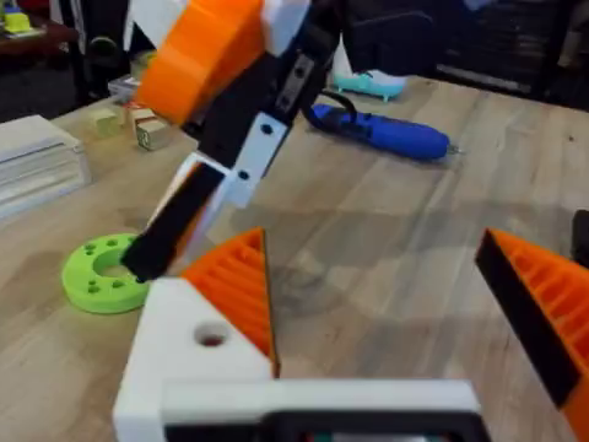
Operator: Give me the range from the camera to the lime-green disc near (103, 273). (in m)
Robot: 0.394 meters
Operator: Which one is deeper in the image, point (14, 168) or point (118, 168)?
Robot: Point (118, 168)
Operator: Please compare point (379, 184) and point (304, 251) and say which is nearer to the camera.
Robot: Point (304, 251)
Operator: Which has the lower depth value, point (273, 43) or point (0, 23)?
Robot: Point (273, 43)
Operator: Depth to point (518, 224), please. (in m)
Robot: 0.519 meters
